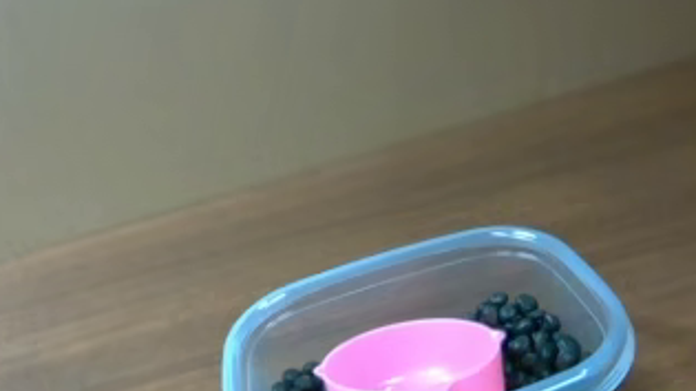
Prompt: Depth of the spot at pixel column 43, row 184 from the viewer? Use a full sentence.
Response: The range from the camera to the spot at pixel column 43, row 184 is 0.607 m.

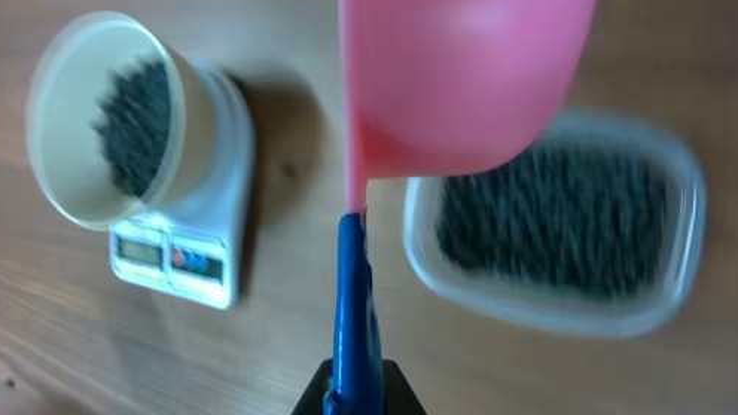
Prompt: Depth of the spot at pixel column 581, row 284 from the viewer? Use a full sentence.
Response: The range from the camera to the spot at pixel column 581, row 284 is 0.302 m.

